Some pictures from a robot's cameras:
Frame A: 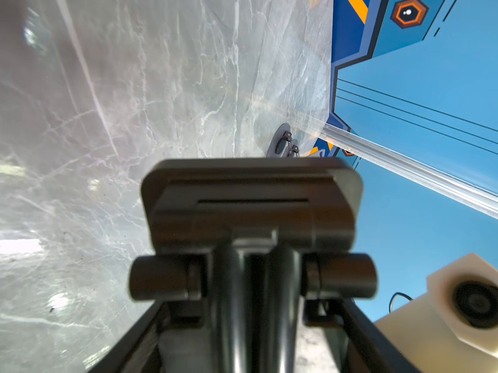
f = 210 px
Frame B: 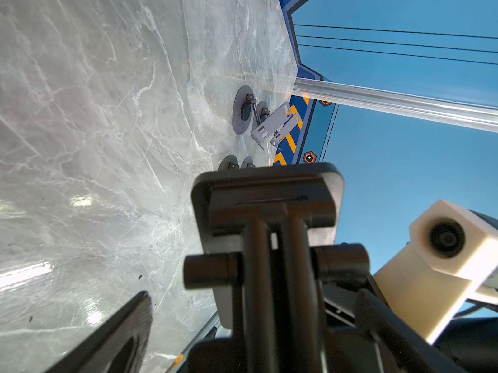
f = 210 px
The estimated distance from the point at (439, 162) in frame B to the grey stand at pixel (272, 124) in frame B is 56.1 cm.
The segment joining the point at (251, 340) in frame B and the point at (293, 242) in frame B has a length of 3.0 cm.
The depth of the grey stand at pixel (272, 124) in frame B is 36.8 cm.
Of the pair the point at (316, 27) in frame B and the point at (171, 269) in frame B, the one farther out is the point at (316, 27) in frame B.
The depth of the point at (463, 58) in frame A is 29.9 cm.
